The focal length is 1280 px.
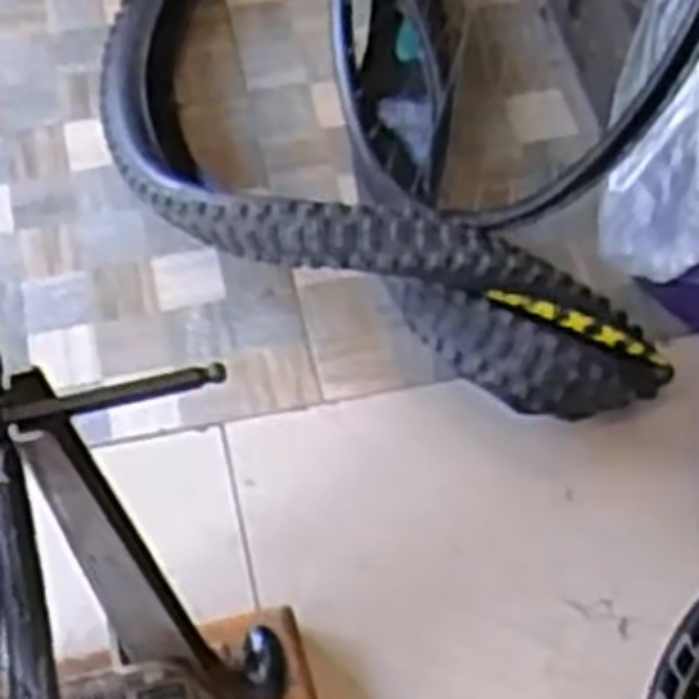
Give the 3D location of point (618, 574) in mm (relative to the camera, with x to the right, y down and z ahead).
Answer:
(228, 192, 1104)

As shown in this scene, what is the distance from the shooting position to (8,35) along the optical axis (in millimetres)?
1446

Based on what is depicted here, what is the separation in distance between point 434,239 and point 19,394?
1.918 feet

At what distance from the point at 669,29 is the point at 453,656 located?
1.711ft

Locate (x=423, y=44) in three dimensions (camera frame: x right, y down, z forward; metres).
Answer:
(0.077, -0.322, 1.380)

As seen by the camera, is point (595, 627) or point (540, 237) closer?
point (595, 627)

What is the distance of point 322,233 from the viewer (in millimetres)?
1113

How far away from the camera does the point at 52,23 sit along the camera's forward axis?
1454 mm

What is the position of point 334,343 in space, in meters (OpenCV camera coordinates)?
(-0.015, -0.005, 1.223)

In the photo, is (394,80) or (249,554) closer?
(249,554)

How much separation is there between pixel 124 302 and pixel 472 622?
454mm

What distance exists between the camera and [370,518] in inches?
43.34

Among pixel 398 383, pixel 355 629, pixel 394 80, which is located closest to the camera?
pixel 355 629

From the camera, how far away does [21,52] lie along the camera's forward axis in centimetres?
142.4

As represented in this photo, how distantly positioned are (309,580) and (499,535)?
0.173 metres

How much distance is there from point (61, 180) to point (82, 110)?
9.6 cm

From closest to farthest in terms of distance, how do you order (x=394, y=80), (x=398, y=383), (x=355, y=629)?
(x=355, y=629), (x=398, y=383), (x=394, y=80)

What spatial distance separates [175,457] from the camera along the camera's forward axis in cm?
115.5

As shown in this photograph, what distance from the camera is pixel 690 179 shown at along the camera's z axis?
1.051 m

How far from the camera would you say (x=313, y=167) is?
133.1cm

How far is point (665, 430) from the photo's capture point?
116.7 cm

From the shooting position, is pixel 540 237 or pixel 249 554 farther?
pixel 540 237

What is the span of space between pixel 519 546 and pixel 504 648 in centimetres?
9.2
